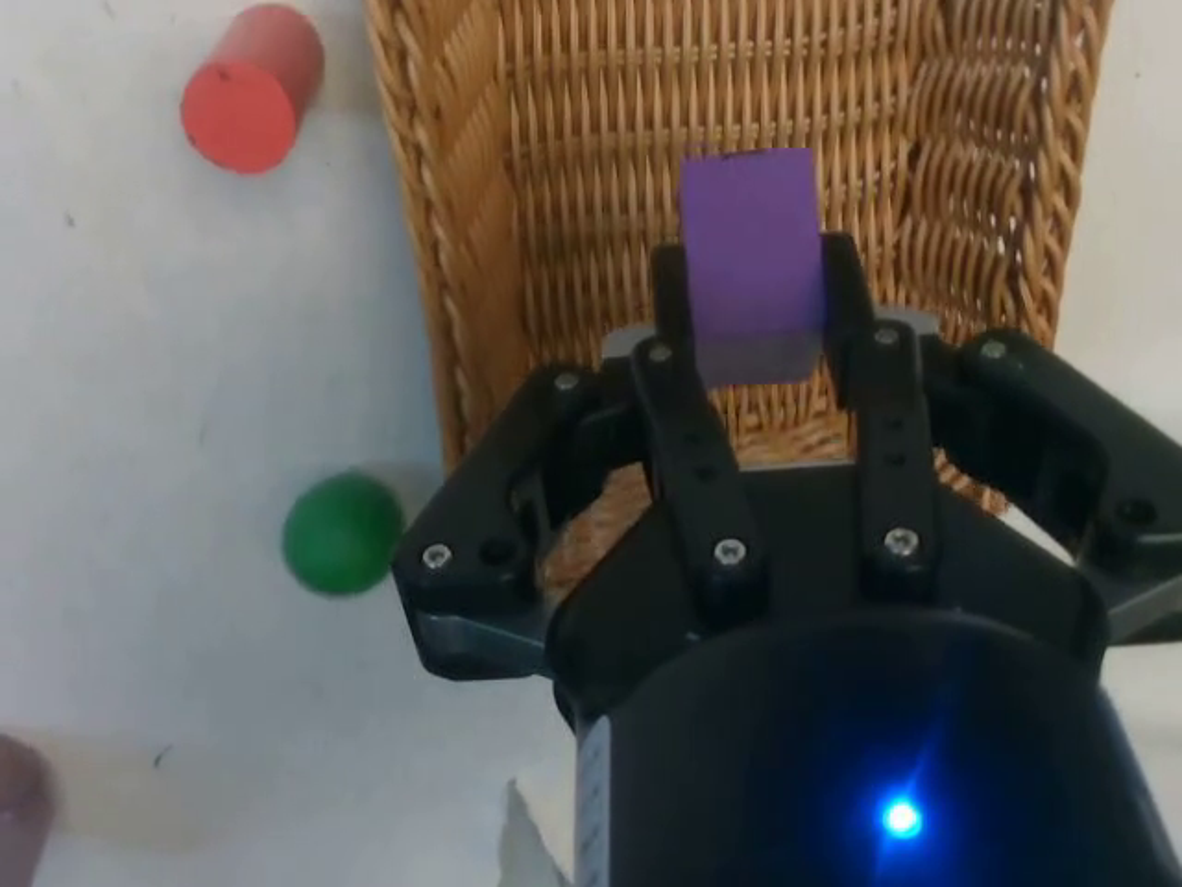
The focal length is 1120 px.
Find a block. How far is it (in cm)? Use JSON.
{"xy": [750, 259], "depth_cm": 20.6}
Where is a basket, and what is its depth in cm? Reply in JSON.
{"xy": [959, 222], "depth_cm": 35.3}
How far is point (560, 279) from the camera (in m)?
0.37
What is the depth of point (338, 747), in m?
0.51
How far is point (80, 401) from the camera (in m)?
0.40
